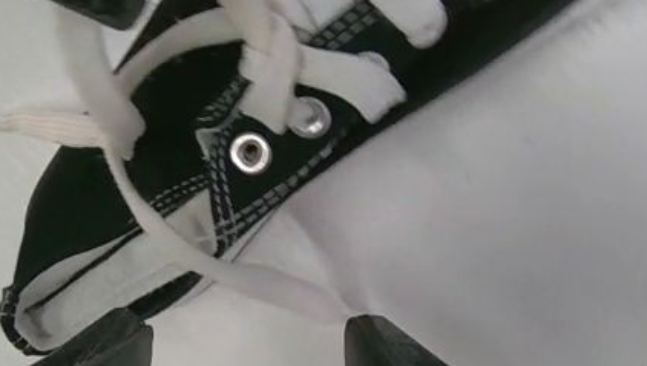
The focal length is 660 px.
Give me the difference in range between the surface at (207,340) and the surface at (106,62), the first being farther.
Approx. 8.1 cm
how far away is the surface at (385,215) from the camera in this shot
Approx. 21.2 cm
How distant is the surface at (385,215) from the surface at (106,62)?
Approx. 9.9 cm
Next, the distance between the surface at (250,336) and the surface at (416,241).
Approx. 6.9 cm
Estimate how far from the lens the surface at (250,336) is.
Approx. 23.1 cm
